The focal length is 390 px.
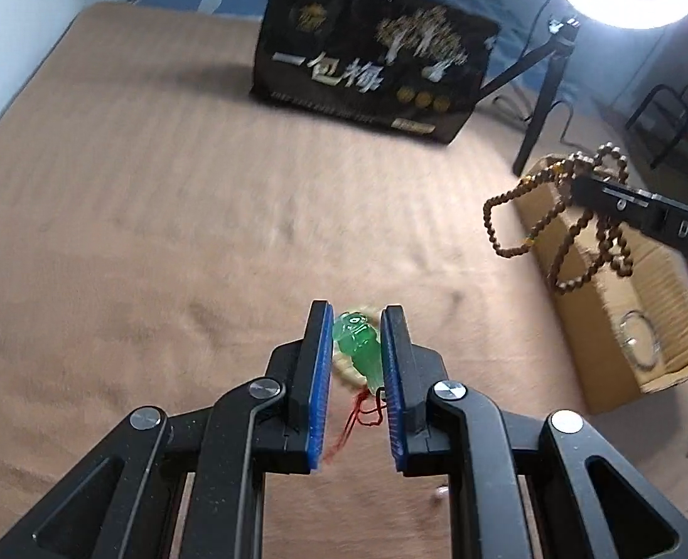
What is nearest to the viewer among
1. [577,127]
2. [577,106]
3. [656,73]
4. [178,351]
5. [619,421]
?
[178,351]

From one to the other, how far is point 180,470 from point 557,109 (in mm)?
757

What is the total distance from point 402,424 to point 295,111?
0.360m

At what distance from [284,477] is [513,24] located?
1246 millimetres

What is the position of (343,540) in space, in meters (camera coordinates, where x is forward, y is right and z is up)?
(0.197, -0.001, -0.161)

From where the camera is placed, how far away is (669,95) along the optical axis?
4.690ft

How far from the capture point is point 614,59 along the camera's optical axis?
4.860 ft

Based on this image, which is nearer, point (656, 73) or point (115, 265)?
point (115, 265)

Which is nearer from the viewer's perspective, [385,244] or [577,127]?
[385,244]

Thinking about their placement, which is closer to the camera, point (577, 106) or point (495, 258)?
point (495, 258)

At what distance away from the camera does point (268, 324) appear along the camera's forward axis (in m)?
0.253

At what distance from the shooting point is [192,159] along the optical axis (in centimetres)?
30.0

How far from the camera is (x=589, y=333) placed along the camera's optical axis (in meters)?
0.282

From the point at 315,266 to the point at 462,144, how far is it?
258 mm

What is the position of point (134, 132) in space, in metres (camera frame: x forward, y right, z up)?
(0.295, -0.192, 0.125)

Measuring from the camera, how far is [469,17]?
0.298 m

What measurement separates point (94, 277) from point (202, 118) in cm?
18.7

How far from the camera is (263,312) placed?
256 millimetres

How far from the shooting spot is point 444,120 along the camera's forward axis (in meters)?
0.379

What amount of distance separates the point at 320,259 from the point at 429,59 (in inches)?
9.20

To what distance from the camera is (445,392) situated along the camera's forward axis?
7.8 centimetres

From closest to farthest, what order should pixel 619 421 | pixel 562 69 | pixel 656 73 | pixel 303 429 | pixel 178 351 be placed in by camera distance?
pixel 303 429 < pixel 178 351 < pixel 619 421 < pixel 562 69 < pixel 656 73

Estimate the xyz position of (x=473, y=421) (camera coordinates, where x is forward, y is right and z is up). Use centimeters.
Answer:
(6.9, 2.4, -2.8)
